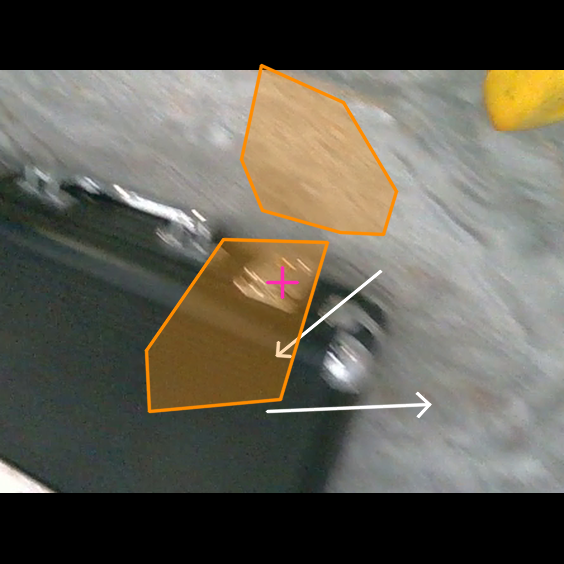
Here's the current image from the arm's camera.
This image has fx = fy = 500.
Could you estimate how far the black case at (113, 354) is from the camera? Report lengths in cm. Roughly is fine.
25

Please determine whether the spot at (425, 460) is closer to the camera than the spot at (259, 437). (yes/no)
no

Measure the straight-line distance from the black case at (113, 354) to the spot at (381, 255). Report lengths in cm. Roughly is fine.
14

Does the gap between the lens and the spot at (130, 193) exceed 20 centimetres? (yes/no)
yes

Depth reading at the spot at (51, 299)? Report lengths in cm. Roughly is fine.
25

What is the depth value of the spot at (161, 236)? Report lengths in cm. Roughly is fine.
25

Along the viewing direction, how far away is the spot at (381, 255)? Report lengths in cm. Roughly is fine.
25

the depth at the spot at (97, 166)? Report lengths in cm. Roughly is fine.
29

